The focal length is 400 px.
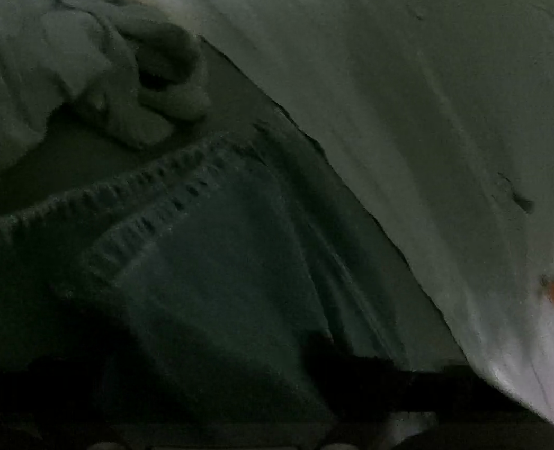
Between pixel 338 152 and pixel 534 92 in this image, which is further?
pixel 338 152

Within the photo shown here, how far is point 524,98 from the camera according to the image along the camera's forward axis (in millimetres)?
300

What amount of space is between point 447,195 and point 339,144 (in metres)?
0.122

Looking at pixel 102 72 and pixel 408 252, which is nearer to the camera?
pixel 102 72

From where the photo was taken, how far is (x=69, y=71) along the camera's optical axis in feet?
0.467

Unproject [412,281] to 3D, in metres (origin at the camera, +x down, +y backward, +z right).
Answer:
(0.061, -0.421, 0.151)

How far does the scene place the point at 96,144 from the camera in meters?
0.195

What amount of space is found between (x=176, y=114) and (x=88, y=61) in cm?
8.8

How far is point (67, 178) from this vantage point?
17.1 cm

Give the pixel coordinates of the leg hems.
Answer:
[122, 237]

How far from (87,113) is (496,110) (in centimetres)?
33.5

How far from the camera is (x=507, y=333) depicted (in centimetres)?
40.4

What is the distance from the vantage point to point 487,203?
359 millimetres

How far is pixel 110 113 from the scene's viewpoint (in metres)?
0.197

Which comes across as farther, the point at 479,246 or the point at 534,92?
the point at 479,246

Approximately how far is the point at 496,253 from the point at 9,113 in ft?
1.388

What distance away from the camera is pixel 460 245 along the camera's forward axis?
392 mm

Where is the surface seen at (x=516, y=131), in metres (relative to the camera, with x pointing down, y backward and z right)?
(-0.088, -0.316, 0.227)
